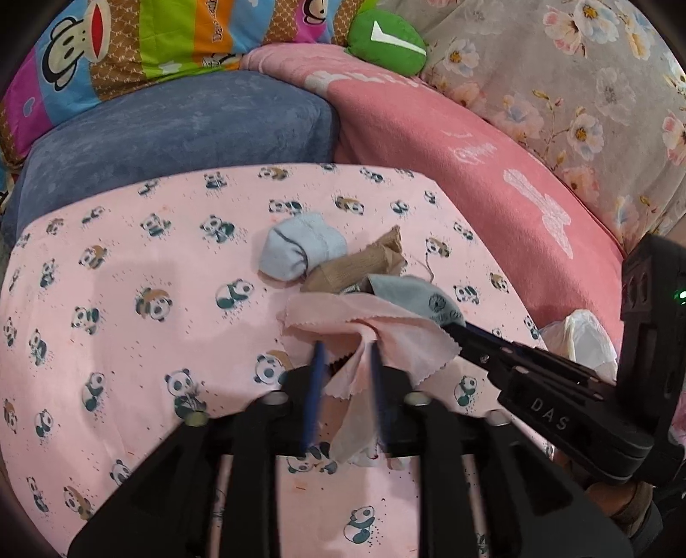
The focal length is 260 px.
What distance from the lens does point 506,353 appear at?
121 mm

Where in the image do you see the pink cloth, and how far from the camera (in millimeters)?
[365, 326], 142 millimeters

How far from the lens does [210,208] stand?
0.229 meters

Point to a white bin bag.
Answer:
(588, 339)

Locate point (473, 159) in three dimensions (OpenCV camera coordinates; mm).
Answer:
(231, -226, 415)

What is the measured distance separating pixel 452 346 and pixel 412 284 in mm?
47

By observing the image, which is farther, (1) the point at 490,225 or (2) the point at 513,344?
(1) the point at 490,225

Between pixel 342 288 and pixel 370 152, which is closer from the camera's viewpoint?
pixel 342 288

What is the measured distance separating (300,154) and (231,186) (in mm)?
344

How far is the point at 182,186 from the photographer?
0.772 ft

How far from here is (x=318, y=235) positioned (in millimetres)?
202

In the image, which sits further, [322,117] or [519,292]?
[322,117]

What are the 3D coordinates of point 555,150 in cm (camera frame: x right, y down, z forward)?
(78.1, -49.2, 67.4)

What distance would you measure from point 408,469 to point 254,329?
0.512ft

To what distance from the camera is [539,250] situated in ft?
1.222

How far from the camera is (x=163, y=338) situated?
0.506 ft

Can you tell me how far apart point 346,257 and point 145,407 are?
0.618ft

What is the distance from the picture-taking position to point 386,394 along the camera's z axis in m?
0.084

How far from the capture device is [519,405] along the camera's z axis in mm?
90
